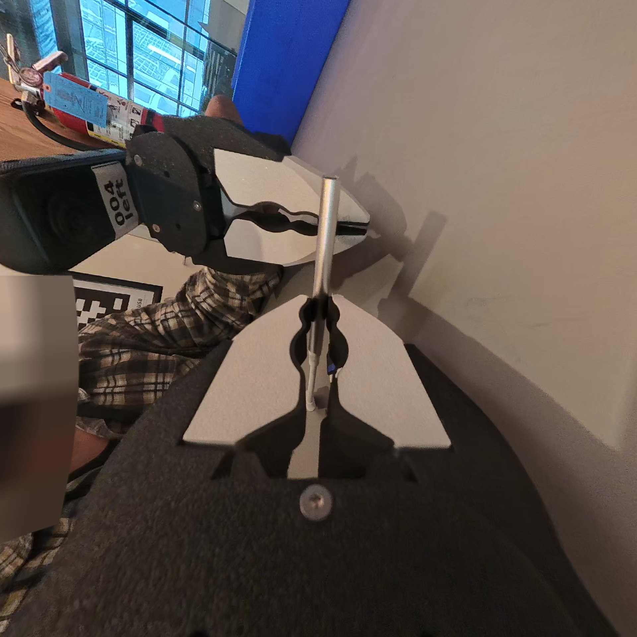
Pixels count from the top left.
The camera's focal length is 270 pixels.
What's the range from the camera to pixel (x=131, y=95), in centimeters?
377.0 centimeters

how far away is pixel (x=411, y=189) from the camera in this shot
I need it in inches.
6.9 inches

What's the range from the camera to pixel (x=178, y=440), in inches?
2.5 inches

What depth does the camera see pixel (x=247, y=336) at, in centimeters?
9.7 centimeters

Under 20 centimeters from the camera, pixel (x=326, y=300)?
Yes

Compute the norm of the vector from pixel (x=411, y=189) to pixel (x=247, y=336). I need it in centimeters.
14.7 centimeters

